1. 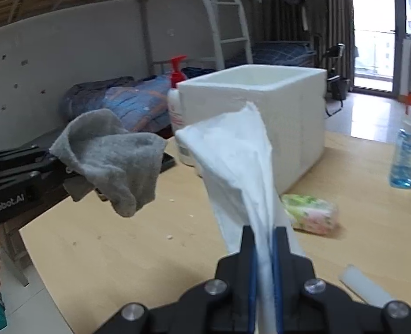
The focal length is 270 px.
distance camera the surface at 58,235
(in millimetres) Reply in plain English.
About 382 millimeters from the camera.

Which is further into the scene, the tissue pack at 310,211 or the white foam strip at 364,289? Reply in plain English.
Looks like the tissue pack.

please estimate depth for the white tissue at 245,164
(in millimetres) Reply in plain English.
Looks like 127 millimeters.

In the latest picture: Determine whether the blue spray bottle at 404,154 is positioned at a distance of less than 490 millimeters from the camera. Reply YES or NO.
YES.

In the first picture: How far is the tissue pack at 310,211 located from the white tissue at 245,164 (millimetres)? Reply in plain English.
The distance is about 198 millimeters.

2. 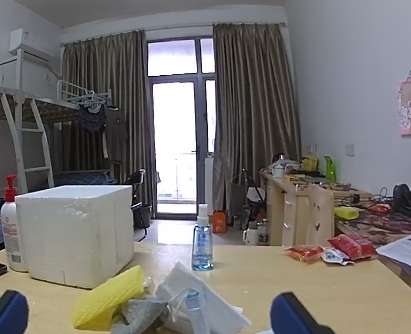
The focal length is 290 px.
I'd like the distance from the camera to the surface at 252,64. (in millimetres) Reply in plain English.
The surface at 252,64 sits about 3741 millimeters away.

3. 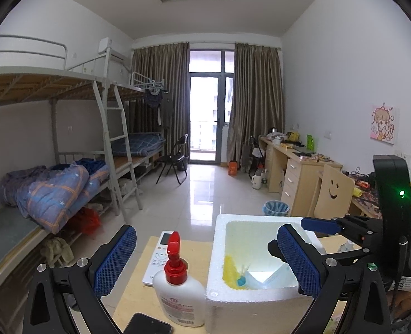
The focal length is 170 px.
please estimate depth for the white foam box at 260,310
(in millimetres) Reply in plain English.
Somewhere near 133 millimeters.

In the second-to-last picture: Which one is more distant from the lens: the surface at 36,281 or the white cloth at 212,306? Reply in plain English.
I think the surface at 36,281.

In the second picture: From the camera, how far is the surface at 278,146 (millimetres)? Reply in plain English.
Estimated at 3753 millimeters.

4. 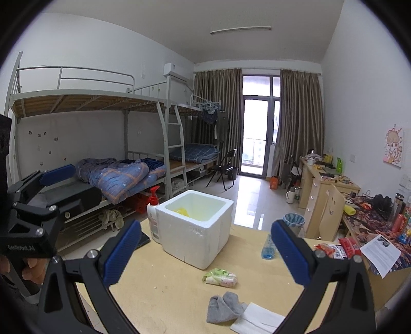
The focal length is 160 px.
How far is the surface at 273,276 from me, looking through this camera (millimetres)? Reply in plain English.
353 millimeters.

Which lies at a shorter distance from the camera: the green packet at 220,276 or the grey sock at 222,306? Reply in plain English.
That would be the grey sock.

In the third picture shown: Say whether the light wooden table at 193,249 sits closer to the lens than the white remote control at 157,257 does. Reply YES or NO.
NO.

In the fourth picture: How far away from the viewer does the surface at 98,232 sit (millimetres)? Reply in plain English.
1406 millimeters.

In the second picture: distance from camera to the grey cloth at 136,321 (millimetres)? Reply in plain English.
That's 276 millimeters.

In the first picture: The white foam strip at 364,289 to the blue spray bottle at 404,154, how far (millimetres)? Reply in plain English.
About 221 millimeters, straight-line.

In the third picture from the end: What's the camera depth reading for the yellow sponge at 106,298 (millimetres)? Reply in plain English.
Somewhere near 303 millimeters.

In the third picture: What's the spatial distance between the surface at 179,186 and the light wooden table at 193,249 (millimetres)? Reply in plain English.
Straight line: 2203 millimeters.

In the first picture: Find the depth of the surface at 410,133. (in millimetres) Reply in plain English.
Somewhere near 294 millimeters.

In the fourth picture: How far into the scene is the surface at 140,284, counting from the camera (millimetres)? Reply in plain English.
Estimated at 316 millimeters.

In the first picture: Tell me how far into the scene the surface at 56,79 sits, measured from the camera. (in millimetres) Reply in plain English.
It's about 1972 millimeters away.

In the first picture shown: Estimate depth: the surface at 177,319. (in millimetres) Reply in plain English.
I'd say 65 millimeters.

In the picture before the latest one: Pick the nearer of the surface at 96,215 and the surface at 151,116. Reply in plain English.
Closer: the surface at 96,215

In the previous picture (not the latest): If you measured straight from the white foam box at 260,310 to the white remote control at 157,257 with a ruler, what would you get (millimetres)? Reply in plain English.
Around 278 millimeters.

